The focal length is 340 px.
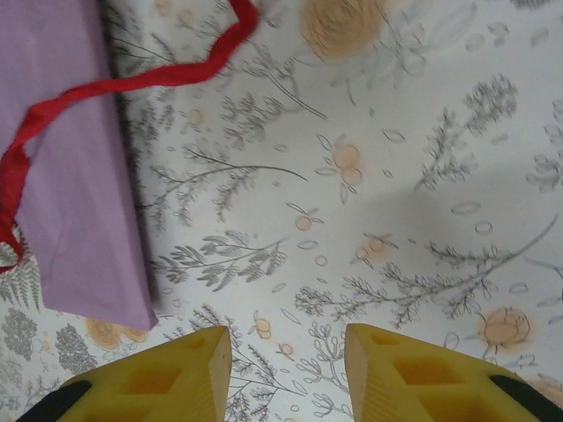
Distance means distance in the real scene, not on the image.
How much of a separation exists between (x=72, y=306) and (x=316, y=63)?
252 mm

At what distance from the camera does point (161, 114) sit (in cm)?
21.4

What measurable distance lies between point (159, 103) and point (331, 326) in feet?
0.554

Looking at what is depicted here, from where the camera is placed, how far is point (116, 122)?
0.208 m

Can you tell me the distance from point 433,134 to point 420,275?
67 millimetres

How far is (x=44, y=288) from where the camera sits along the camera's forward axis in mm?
279

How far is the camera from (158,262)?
0.242 m

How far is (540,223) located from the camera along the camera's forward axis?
141 mm

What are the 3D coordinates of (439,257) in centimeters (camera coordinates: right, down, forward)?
(7.3, 2.2, 16.0)

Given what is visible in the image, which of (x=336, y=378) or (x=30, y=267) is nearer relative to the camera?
(x=336, y=378)

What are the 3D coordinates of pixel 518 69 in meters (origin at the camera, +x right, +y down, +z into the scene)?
(0.092, -0.055, 0.133)

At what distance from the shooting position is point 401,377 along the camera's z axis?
2.53 inches

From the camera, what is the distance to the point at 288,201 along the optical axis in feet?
0.618

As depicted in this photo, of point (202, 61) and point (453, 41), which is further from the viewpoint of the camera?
point (202, 61)

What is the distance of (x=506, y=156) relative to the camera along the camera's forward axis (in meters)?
0.141

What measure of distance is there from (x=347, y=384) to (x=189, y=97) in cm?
19.1

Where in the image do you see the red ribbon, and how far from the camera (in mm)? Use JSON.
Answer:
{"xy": [141, 81], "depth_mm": 208}

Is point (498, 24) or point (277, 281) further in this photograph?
point (277, 281)
